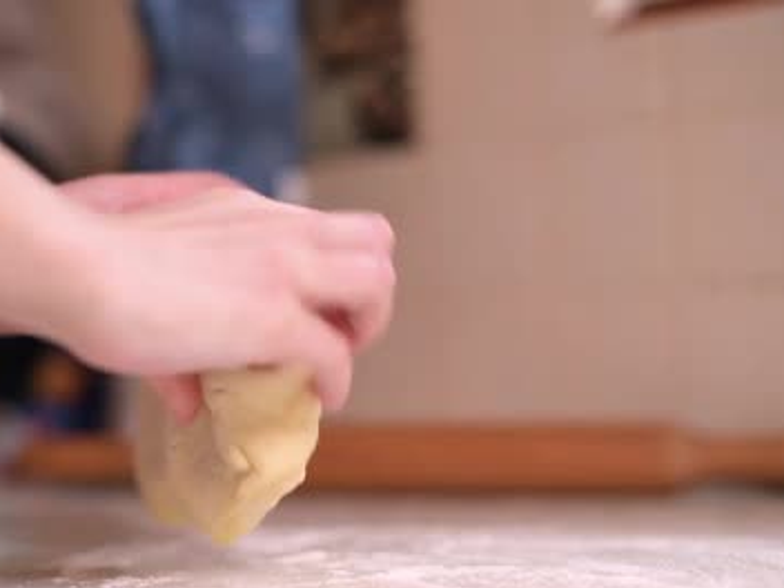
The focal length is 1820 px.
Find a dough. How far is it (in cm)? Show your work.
Position in the image: (228, 451)
Edge pixels: (145, 502), (315, 395)
Size in the image = sqrt((315 - 145)^2 + (502 - 395)^2) = 201 px
Physical size ≈ 7.2 cm
Depth = focal length * physical size / size in the image = 1820 * 7.2 / 201 = 65.2 cm
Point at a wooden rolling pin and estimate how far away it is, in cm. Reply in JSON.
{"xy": [515, 457], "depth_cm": 95.3}
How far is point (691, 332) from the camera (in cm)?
102.2
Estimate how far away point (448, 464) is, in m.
0.98
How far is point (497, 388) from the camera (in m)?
1.11
